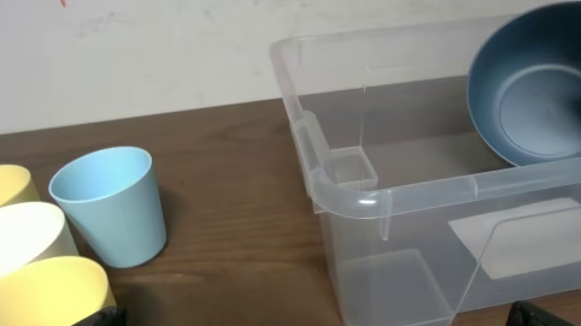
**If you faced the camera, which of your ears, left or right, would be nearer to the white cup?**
right

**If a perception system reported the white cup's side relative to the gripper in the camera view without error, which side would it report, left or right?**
left

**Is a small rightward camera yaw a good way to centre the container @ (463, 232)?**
yes

